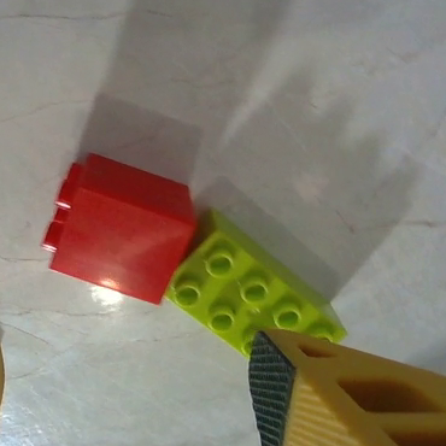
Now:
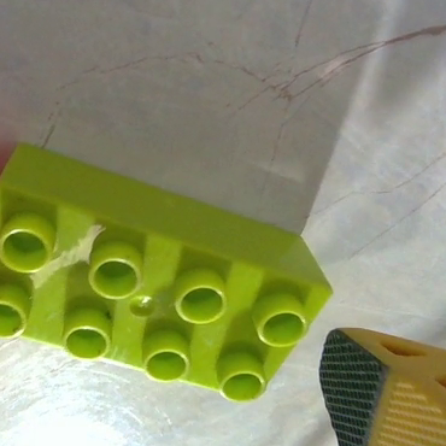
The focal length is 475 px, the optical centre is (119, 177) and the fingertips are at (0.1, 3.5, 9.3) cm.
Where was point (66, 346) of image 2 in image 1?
[210, 321]
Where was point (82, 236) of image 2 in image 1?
[244, 268]
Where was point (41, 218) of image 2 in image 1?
[229, 253]
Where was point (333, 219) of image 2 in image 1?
[350, 300]
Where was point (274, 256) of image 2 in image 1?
[320, 307]
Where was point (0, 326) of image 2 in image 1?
[182, 300]
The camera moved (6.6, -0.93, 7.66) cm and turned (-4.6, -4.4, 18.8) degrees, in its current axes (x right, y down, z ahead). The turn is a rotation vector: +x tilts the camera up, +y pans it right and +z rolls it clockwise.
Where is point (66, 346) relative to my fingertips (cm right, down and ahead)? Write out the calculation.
In image 1: (210, 321)
Lens distortion: small
With the camera's turn undone = (210, 321) rotated by (4.6, 4.4, -18.8) degrees = (282, 241)
Shift in x = 282 - 66 = 216 px
Pixels from centre = 282 - 119 = 163 px
Depth = (focal length * move right - pixels from centre * move ahead) / shift = (475 * 6.6 - 163 * 7.66) / 216 = (3135 - 1248.58) / 216 = 1886.42 / 216 = 8.7 cm
Right of the camera = (x - centre x) * depth / focal length = (66 - 119) * 8.7 / 475 = -1.0 cm
Down from the camera = (y - centre y) * depth / focal length = (346 - 177) * 8.7 / 475 = 3.1 cm
Offset = (right, down, depth) - fingertips = (-1.0, 3.1, 8.7) - (0.1, 3.5, 9.3) = (-1.1, -0.4, -0.6) cm
If I closed now, would that point be between the fingertips? yes
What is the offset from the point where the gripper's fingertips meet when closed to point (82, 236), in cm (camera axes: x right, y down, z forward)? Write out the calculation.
In image 1: (244, 268)
Lens distortion: small
With the camera's turn undone = (244, 268) rotated by (4.6, 4.4, -18.8) degrees = (299, 180)
Shift in x = 299 - 82 = 217 px
Pixels from centre = 299 - 119 = 180 px
Depth = (focal length * move right - pixels from centre * move ahead) / shift = (475 * 6.6 - 180 * 7.66) / 217 = (3135 - 1378.8) / 217 = 1756.2 / 217 = 8.1 cm
Right of the camera = (x - centre x) * depth / focal length = (82 - 119) * 8.1 / 475 = -0.6 cm
Down from the camera = (y - centre y) * depth / focal length = (236 - 177) * 8.1 / 475 = 1.0 cm
Offset = (right, down, depth) - fingertips = (-0.6, 1.0, 8.1) - (0.1, 3.5, 9.3) = (-0.7, -2.5, -1.2) cm
If I closed now, would that point be between the fingertips? no
